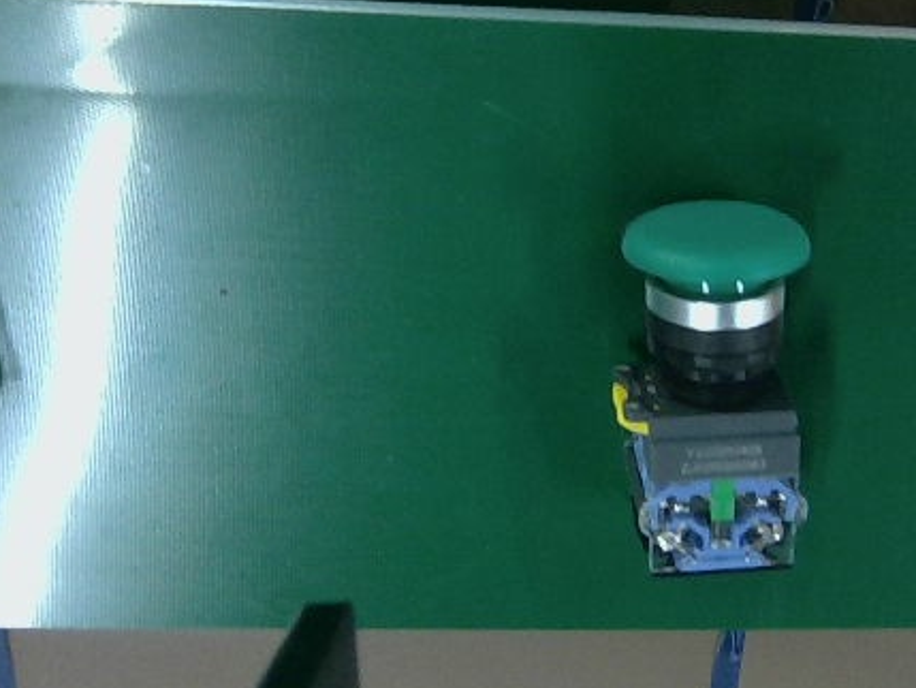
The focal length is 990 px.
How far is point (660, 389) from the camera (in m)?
0.214
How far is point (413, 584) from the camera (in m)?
0.244
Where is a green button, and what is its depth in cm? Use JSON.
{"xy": [709, 248], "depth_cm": 20.6}
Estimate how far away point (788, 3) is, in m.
0.276
